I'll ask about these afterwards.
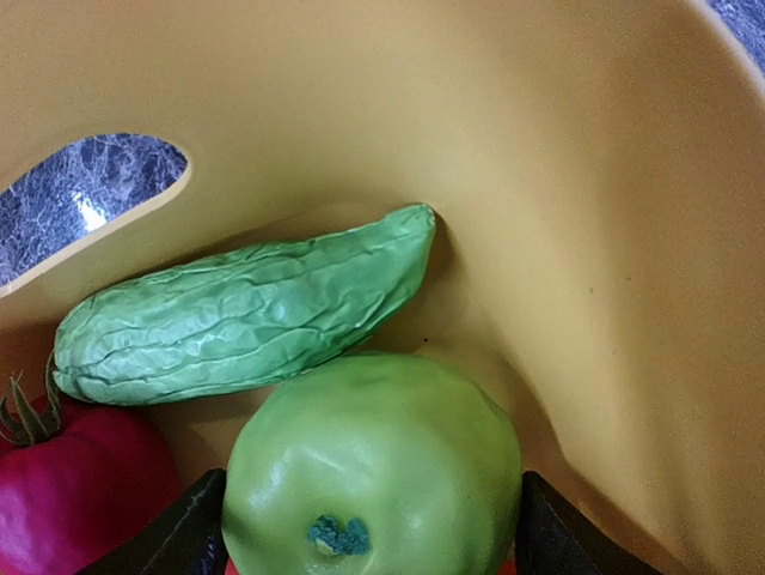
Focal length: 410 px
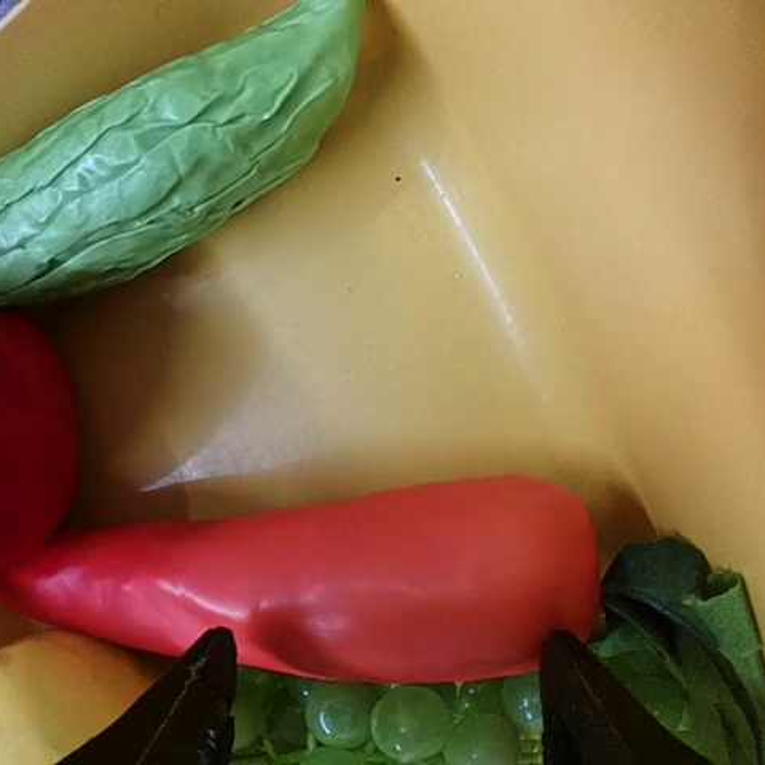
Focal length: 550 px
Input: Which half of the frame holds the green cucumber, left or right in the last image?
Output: left
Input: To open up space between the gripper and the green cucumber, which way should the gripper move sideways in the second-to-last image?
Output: right
